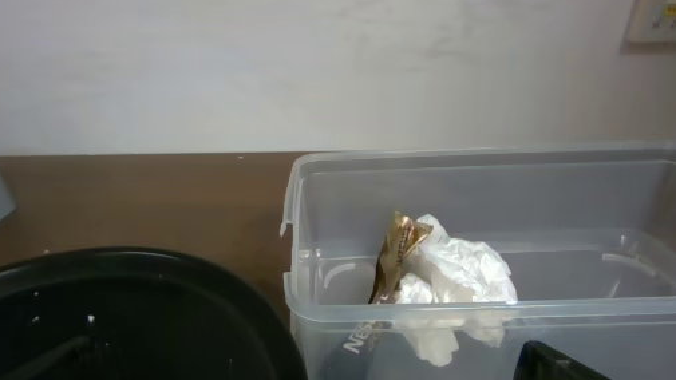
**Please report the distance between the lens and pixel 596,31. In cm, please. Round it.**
Its depth is about 56 centimeters.

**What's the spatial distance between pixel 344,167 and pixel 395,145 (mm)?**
It comes to 292 millimeters.

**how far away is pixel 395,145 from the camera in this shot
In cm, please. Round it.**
Depth: 63 centimeters.

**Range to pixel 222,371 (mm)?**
285 millimeters, roughly.

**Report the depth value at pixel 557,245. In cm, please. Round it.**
Its depth is about 40 centimeters.

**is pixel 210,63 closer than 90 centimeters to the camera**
Yep

